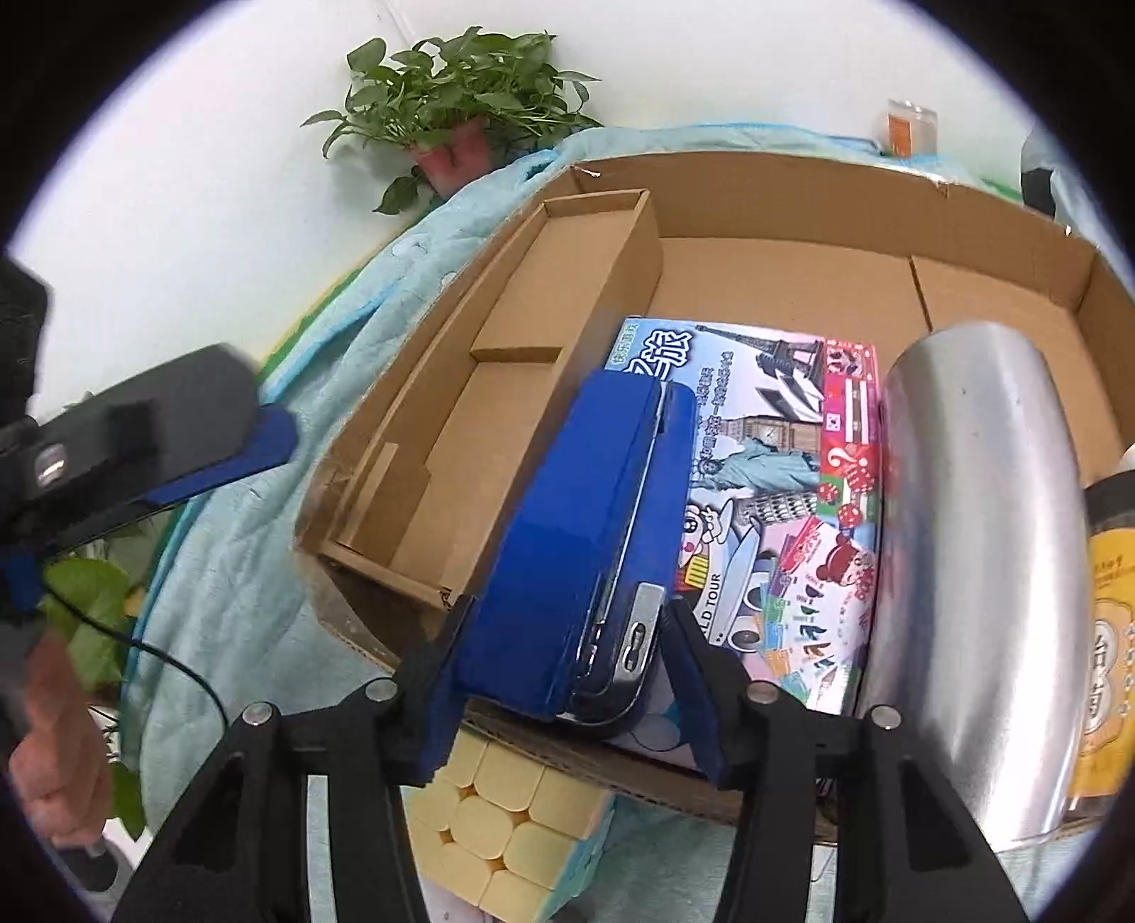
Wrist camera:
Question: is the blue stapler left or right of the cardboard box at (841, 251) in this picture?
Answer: left

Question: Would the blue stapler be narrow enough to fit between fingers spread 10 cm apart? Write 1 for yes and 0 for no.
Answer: 1

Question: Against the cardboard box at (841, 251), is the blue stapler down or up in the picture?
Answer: down

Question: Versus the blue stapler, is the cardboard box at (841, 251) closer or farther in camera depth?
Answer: farther

